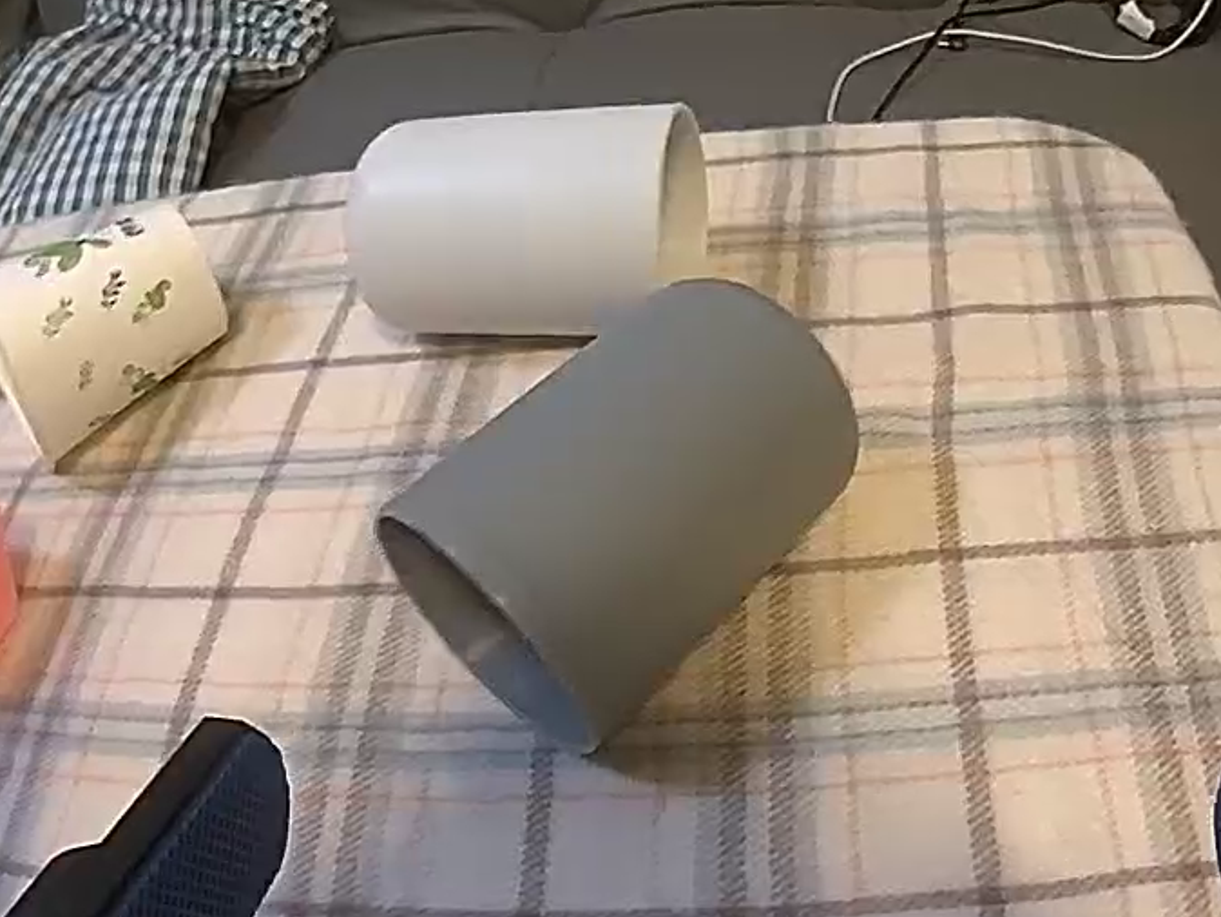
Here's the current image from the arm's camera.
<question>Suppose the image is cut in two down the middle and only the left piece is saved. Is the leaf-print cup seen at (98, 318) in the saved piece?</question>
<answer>Yes</answer>
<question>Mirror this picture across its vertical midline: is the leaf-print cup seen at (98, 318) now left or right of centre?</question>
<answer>Right</answer>
